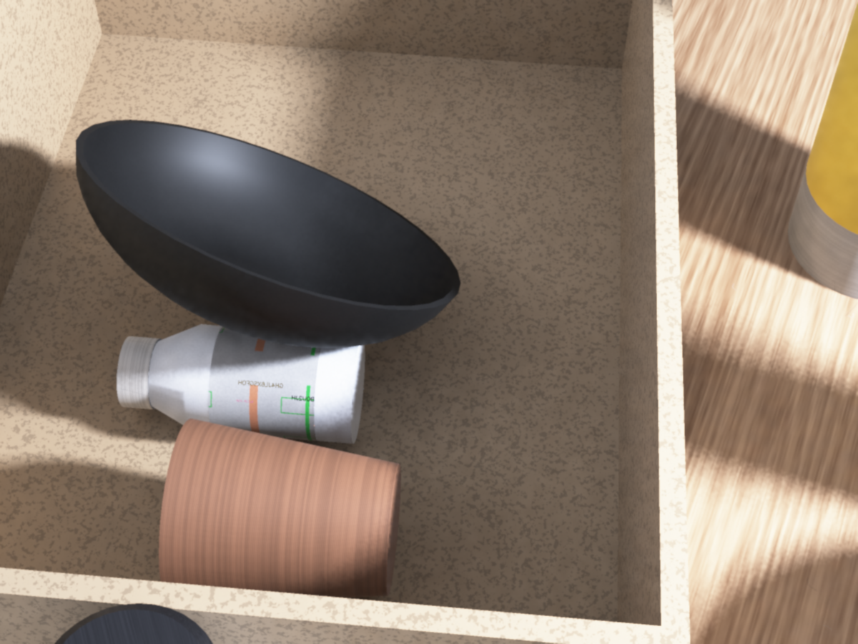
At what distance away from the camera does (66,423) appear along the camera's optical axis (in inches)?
23.15

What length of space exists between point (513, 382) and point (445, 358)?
33 mm

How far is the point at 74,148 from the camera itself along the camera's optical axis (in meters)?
0.693

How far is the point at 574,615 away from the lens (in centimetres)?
53.4

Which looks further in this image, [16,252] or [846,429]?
[16,252]

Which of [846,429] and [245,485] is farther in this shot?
[846,429]

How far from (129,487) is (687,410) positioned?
24.1 cm

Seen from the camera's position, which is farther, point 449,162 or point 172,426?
point 449,162

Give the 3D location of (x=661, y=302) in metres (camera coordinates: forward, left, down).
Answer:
(0.481, -0.082, -0.007)

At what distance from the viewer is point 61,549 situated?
550 mm

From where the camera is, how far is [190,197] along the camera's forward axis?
610mm

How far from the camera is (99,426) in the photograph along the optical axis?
1.928 ft

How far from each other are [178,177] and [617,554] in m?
0.252

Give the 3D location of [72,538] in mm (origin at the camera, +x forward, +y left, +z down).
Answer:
(553, 144, 87)

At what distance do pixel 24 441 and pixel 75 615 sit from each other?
0.182 m

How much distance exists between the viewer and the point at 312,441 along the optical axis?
0.583 meters

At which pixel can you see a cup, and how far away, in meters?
(277, 515), 0.490 meters

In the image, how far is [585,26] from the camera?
714mm
